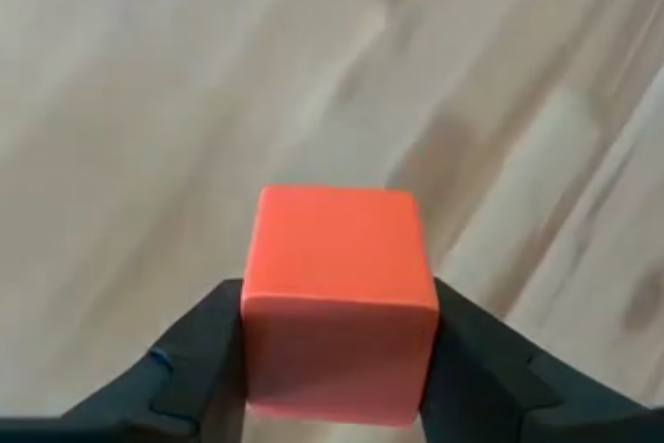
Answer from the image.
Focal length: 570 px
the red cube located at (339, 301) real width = 1 inch
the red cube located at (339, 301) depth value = 3 inches
